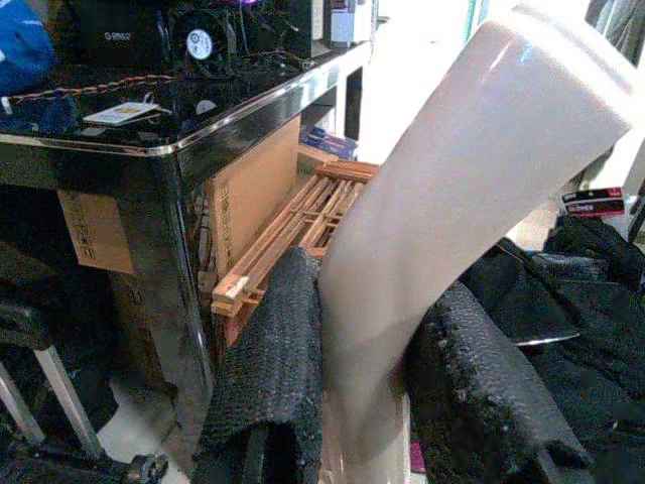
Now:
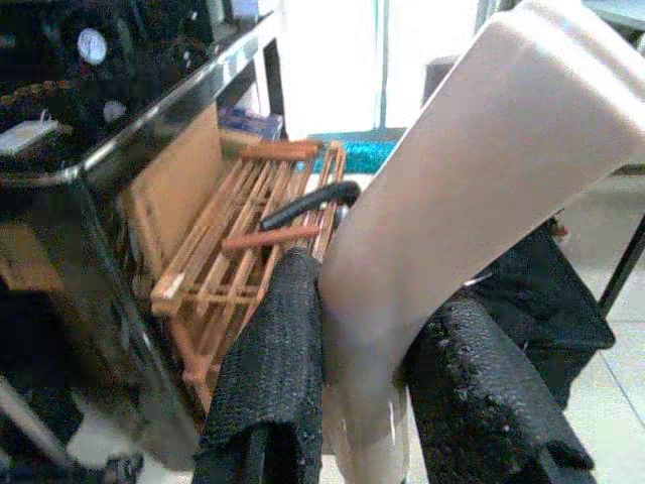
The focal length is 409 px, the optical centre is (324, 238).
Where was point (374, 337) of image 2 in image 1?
moved
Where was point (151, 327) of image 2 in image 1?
[208, 325]
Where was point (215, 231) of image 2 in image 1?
[283, 239]
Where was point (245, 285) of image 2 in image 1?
hidden
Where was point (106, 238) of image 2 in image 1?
[182, 223]
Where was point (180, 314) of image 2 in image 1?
[239, 315]
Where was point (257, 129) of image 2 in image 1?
[334, 150]
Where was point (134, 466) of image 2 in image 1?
[158, 470]
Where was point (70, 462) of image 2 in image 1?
[98, 452]
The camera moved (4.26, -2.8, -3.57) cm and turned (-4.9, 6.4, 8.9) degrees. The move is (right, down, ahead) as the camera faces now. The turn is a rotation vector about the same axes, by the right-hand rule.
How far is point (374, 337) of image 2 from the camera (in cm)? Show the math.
Same point in image 1: it moved, so can't triangulate
Depth ≈ 7.3 cm
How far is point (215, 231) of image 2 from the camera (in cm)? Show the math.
Same point in image 1: (283, 239)
Lens distortion: small
Without the rotation = (283, 239) rotated by (4.9, -6.4, -8.9) degrees = (234, 214)
Parallax in x = 234 − 215 = 19 px
Pixels from centre = 234 − 324 = -90 px
Depth = (focal length × move right − pixels from centre × move ahead) ÷ parallax = (409 × 4.26 − (-90) × (-3.57)) ÷ 19 = (1742.34 − 321.3) ÷ 19 = 1421.04 ÷ 19 = 74.8 cm
